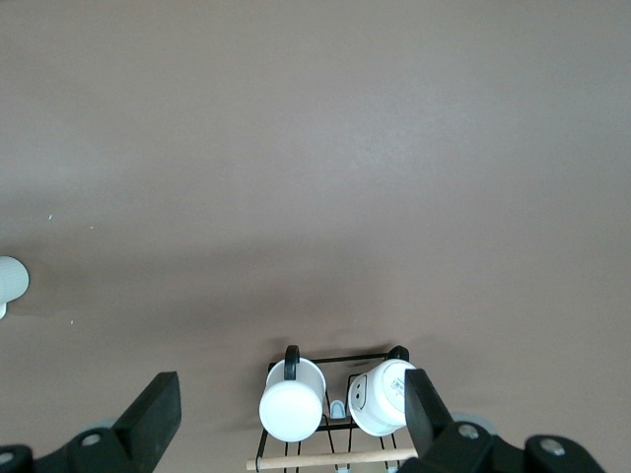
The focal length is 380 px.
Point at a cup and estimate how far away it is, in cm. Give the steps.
Pixel: (290, 408)
Opposite edges: (282, 440), (305, 359)
Span in pixels = √((305 - 282)² + (440 - 359)²) = 84 px
Real span ≈ 12.1 cm
Depth = focal length × real span / span in pixels = 380 × 12.1 / 84 = 54.7 cm
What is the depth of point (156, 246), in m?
0.64
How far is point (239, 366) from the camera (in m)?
0.67
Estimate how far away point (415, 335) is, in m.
0.65
